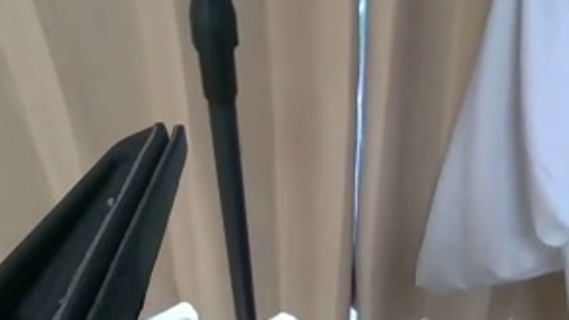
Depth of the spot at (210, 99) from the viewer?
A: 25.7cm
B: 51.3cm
B
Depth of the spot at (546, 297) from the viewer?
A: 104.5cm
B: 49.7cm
A
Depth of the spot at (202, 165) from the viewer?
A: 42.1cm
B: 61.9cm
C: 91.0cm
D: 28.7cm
C
